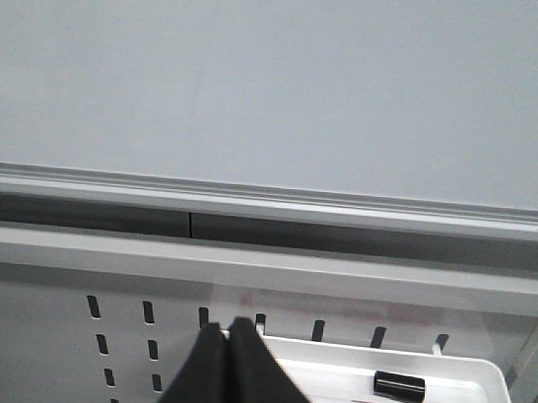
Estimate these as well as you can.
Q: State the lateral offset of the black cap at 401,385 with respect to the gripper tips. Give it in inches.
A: right: 5
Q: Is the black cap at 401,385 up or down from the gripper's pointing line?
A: down
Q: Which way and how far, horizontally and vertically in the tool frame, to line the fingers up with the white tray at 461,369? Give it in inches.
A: right: 7, down: 6
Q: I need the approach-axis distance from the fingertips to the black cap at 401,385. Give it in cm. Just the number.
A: 18
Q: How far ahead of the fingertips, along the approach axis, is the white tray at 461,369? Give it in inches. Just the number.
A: 7
